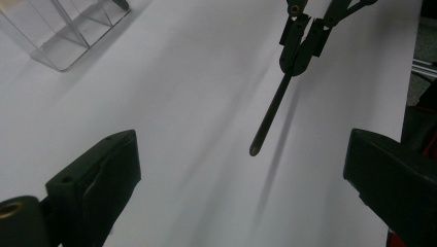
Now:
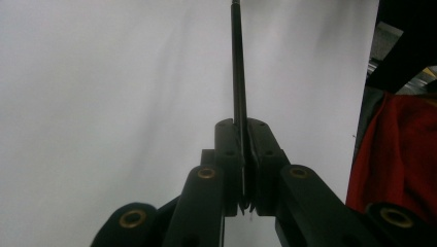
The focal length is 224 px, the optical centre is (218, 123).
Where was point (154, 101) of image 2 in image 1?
[194, 155]
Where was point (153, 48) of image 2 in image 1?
[191, 106]
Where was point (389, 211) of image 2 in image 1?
on the gripper
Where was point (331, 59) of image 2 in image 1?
[363, 97]
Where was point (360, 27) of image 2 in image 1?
[395, 58]
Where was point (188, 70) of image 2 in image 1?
[222, 123]
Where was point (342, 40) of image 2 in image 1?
[375, 76]
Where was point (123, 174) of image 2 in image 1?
[170, 222]
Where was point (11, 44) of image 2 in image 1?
[89, 115]
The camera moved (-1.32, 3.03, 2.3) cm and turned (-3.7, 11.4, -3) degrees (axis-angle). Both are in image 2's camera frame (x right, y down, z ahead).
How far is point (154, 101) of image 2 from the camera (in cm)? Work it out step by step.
Match in image 1: (194, 155)
Lens distortion: small
Corrected for the turn = (194, 155) rotated by (3.7, -11.4, 3) degrees = (146, 139)
Shift in y = 139 - 101 = 38 px
Pixels from centre = 139 - 123 = 16 px
Depth = (focal length * move down - pixels from centre * move ahead) / shift = (224 * 3.03 - 16 * 2.3) / 38 = (678.72 - 36.8) / 38 = 641.92 / 38 = 16.9 cm
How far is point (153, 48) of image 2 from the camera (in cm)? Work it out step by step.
Match in image 1: (191, 106)
Lens distortion: small
Corrected for the turn = (191, 106) rotated by (3.7, -11.4, 3) degrees = (145, 88)
Shift in y = 88 - 48 = 40 px
Pixels from centre = 88 - 123 = -35 px
Depth = (focal length * move down - pixels from centre * move ahead) / shift = (224 * 3.03 - (-35) * 2.3) / 40 = (678.72 - (-80.5)) / 40 = 759.22 / 40 = 19.0 cm
